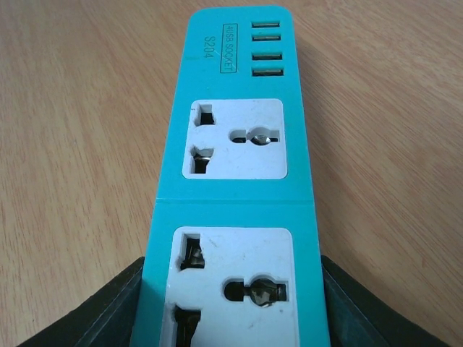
Tell me how to nudge the arm so it's aiming right at the teal power strip at (x=239, y=181). Reply in plain English.
Answer:
Along its own axes, the gripper should go toward the teal power strip at (x=239, y=181) by 0.2 cm to the right and 3.1 cm up.
How far does the arm still need to advance before the fingertips are even with the teal power strip at (x=239, y=181)? Reply in plain English.
Answer:
The approach depth from the fingertips to the teal power strip at (x=239, y=181) is about 0.7 cm.
